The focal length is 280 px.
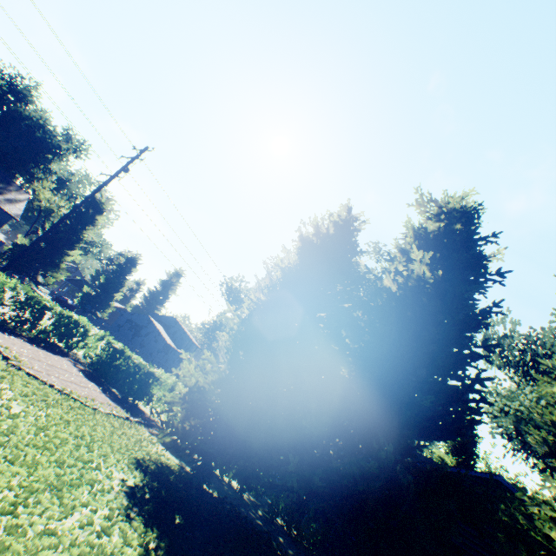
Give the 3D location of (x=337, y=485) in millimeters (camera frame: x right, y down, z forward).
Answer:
(1478, 5144, 6902)

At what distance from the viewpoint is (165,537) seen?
5051 mm

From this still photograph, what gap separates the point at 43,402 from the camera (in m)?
7.33

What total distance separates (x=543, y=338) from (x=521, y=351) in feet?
6.68

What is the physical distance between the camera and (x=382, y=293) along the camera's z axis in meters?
9.69

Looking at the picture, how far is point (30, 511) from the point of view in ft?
12.6

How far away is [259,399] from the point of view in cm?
785

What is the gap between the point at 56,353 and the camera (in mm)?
13742

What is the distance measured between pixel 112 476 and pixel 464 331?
9586mm

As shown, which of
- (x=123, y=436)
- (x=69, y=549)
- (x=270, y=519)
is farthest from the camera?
(x=270, y=519)

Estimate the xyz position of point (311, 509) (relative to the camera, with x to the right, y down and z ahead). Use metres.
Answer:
(1.16, 8.02, 9.63)

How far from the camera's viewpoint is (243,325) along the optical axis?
10.0 metres

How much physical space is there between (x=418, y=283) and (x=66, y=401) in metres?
11.3

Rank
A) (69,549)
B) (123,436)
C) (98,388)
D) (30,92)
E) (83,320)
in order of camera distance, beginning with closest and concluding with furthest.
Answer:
(69,549) → (123,436) → (98,388) → (83,320) → (30,92)

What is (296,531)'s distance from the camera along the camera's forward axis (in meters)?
9.12

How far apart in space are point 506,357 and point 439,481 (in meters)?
14.5

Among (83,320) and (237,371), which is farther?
(83,320)

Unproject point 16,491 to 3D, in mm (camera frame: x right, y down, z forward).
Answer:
(-3813, 3105, 4047)

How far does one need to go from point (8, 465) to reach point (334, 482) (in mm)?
6867

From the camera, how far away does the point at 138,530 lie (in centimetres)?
481

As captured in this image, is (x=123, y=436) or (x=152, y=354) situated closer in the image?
(x=123, y=436)

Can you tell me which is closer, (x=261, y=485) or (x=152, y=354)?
(x=261, y=485)

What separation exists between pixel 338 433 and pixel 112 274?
188 feet
